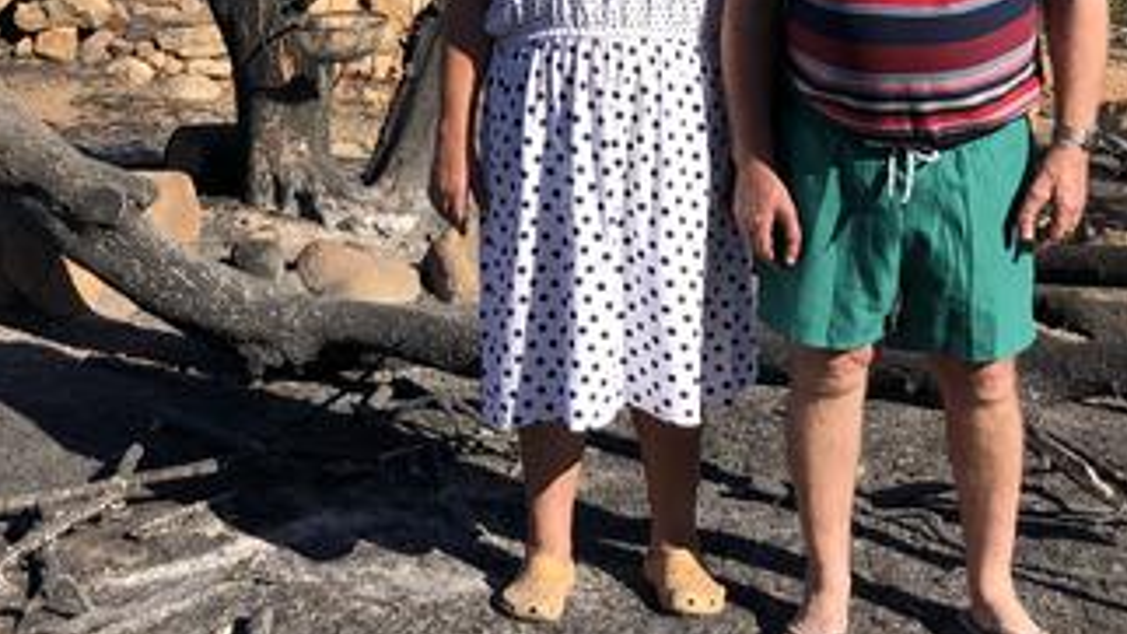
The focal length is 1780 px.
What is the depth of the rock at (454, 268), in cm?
513.7
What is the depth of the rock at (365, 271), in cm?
516.0
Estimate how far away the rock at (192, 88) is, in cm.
928.9
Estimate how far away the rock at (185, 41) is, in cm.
977.3
